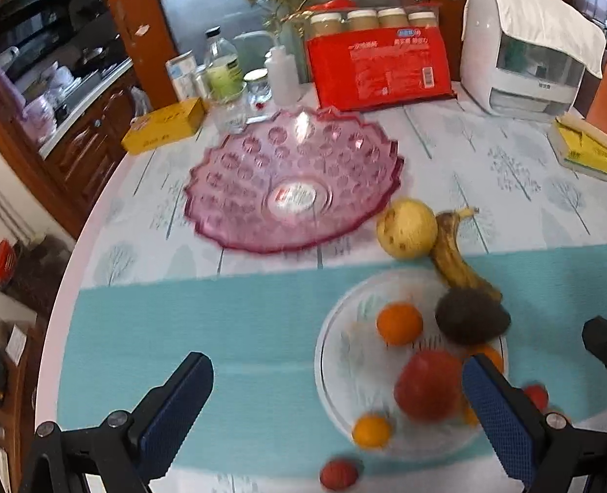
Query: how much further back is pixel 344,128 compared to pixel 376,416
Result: 19.5cm
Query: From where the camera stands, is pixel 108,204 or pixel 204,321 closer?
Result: pixel 204,321
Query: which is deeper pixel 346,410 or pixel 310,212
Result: pixel 310,212
